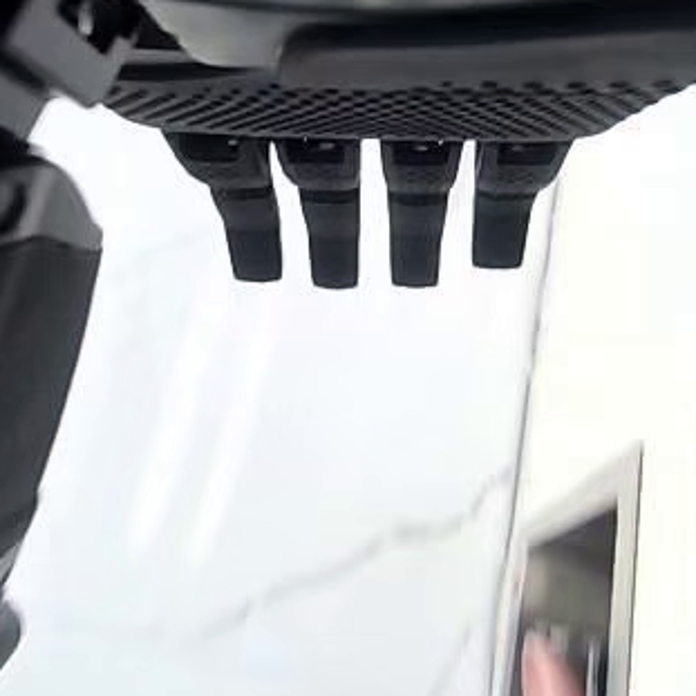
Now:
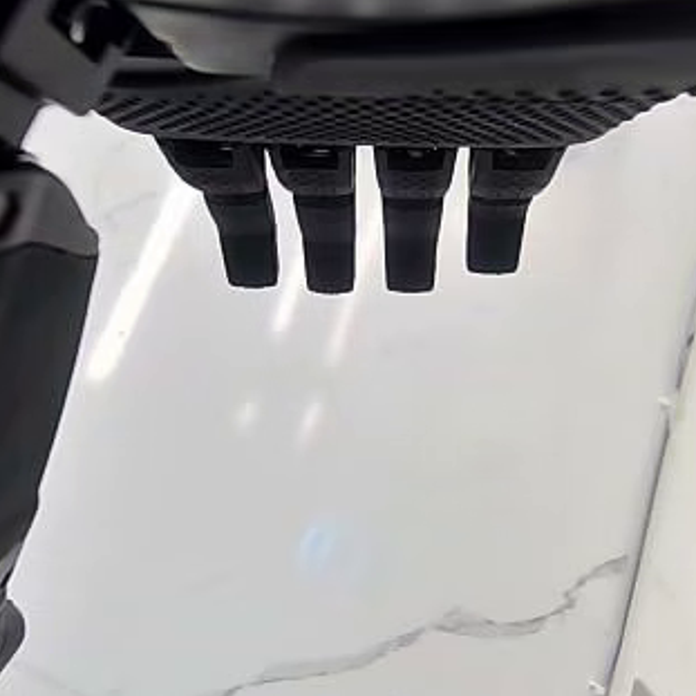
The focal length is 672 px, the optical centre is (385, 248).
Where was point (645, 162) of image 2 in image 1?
hidden
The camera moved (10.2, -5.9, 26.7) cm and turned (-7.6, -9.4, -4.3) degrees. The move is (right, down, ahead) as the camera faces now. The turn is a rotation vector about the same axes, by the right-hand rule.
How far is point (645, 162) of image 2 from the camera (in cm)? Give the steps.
In image 1: hidden, so can't triangulate
Depth by eye ≈ 59.8 cm
